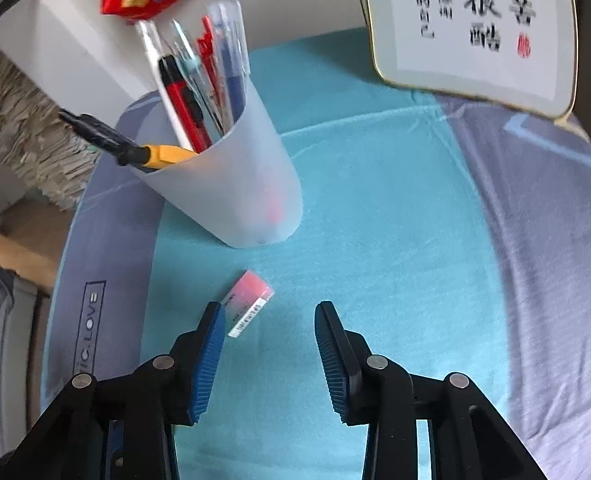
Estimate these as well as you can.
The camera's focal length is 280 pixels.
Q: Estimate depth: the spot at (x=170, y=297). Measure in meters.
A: approximately 0.194 m
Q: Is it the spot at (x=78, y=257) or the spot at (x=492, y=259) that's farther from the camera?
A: the spot at (x=78, y=257)
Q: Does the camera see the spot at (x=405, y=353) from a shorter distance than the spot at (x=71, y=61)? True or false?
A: true
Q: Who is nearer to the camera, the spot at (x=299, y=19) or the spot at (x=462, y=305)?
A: the spot at (x=462, y=305)
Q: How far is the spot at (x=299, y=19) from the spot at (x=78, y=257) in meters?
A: approximately 0.539 m
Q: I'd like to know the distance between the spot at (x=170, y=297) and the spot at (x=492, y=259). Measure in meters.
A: approximately 0.220 m
